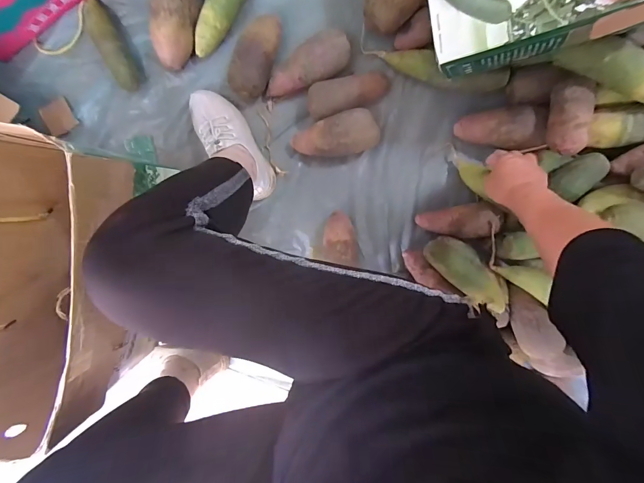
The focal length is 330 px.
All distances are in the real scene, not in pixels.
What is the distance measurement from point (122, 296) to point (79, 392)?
200mm

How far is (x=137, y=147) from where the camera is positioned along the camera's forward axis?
660mm

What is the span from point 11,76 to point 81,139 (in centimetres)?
22.0

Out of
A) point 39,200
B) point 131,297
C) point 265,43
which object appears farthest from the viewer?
point 265,43

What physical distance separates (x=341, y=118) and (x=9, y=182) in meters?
0.51

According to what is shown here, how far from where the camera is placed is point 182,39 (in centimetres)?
58.3

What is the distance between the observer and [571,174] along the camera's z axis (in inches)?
22.59

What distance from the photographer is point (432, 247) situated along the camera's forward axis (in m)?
0.61

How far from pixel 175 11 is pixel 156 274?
530mm

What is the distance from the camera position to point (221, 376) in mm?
706

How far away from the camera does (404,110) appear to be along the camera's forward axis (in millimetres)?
650

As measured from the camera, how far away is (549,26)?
0.40 metres

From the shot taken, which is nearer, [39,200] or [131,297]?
[131,297]

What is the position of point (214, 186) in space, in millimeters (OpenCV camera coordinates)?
(-124, -63, 363)

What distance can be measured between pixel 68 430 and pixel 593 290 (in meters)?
0.58

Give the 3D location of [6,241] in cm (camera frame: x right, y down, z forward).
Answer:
(-43.0, 0.0, 41.2)

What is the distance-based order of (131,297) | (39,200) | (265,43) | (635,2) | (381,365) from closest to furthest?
(131,297) < (381,365) < (635,2) < (39,200) < (265,43)

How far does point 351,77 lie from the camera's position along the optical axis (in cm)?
58.3

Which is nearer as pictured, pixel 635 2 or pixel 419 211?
pixel 635 2

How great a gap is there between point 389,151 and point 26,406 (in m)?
0.74

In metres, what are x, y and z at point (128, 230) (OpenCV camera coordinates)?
(-0.172, -0.010, 0.278)

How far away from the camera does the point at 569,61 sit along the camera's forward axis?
0.53 m
